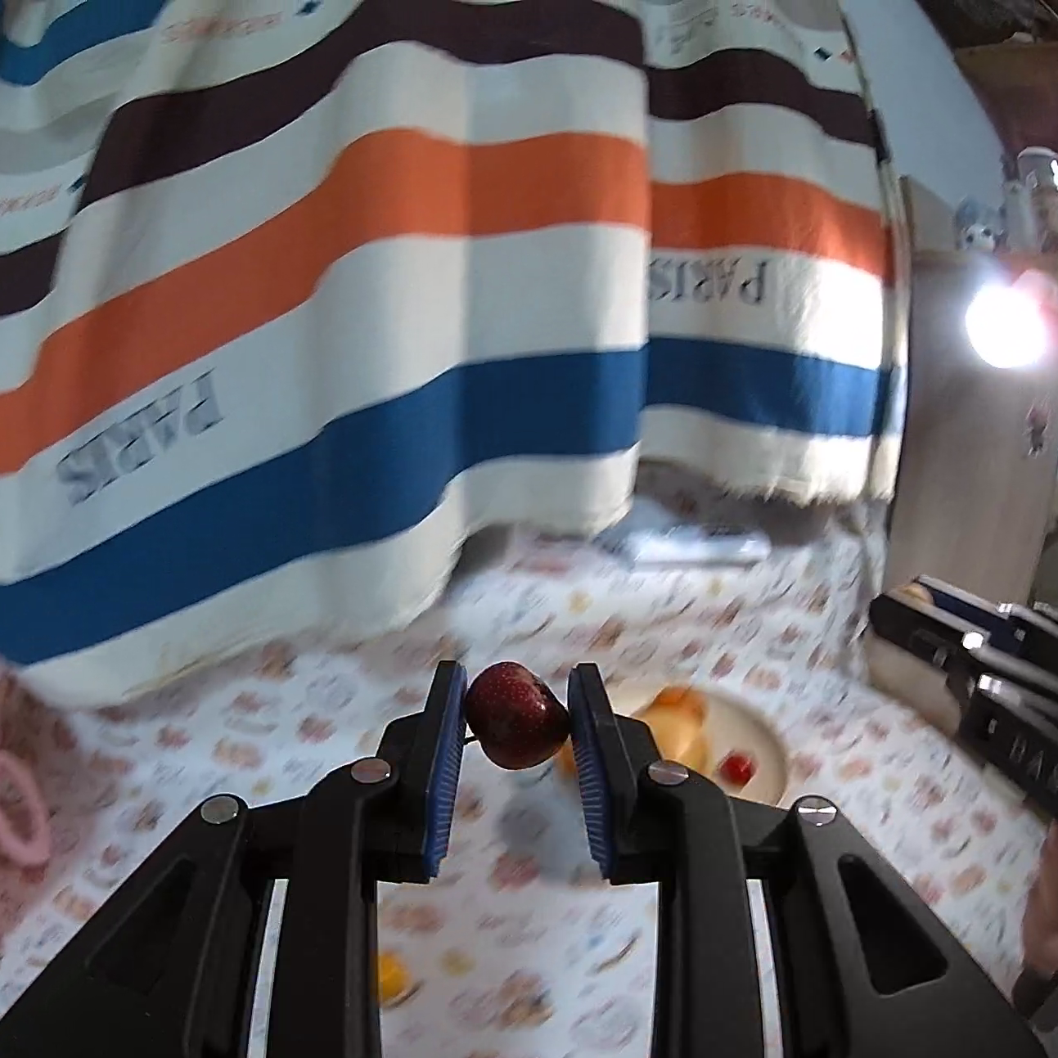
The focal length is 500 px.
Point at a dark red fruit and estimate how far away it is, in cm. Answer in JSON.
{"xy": [516, 716], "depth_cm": 11.0}
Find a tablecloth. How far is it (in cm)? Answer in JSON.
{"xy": [251, 736], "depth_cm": 35.5}
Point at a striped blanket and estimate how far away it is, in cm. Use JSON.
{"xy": [382, 327], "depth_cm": 20.9}
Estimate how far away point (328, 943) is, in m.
0.040
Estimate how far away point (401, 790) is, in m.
0.073
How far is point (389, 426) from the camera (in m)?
0.223
